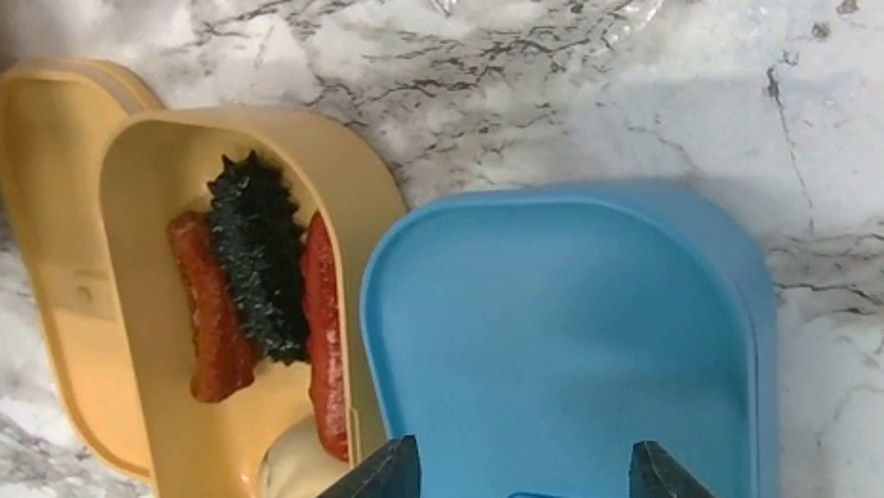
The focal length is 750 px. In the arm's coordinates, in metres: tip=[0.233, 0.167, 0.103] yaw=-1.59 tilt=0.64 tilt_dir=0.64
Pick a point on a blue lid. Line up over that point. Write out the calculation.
Blue lid: at (552, 327)
Spot straight below the gripper: (600, 380)
Error right in the image ≈ -0.012 m
Error up in the image ≈ 0.013 m
Image right, in the arm's axes = (cos(yaw), sin(yaw)) = (cos(-1.59), sin(-1.59)) = (-0.019, -1.000)
Image up, in the arm's axes = (-sin(yaw), cos(yaw)) = (1.000, -0.019)
Move = error right × image right + error up × image up = -0.012 × (-0.019, -1.000) + 0.013 × (1.000, -0.019) = (0.013, 0.012) m
New position = tip + move = (0.233, 0.167) + (0.013, 0.012) = (0.246, 0.179) m
Length of the move = √(0.013² + 0.012²) = 0.018 m
Already lined up (within 0.02 m)? 0.018 < 0.02, so yes
